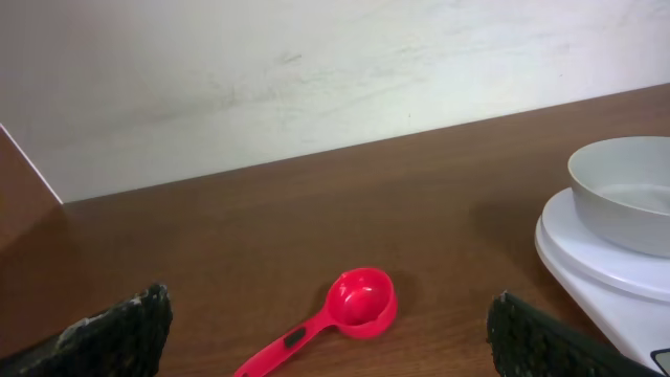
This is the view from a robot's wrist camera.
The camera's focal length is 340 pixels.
Suppose a fan blew on the small white digital kitchen scale at (615, 278) from the side that faces away from the centre of the picture. Which way would it get pushed, left or right? -> Left
Suppose the picture is shown in a mirror. Does the small white digital kitchen scale at (615, 278) then appear on the right? -> No
